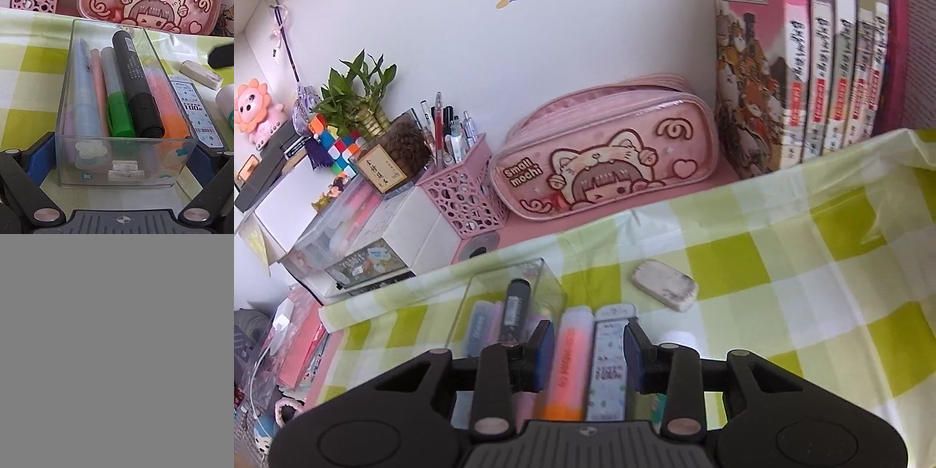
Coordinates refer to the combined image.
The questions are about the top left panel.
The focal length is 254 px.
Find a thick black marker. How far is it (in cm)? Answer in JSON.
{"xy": [136, 86], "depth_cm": 17.7}
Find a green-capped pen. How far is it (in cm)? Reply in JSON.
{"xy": [119, 110], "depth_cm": 16.2}
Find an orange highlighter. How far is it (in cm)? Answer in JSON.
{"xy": [170, 104], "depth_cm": 16.0}
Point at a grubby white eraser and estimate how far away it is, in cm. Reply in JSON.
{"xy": [202, 73], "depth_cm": 28.3}
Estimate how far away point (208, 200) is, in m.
0.066
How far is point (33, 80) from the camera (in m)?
0.219
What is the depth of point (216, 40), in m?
0.335
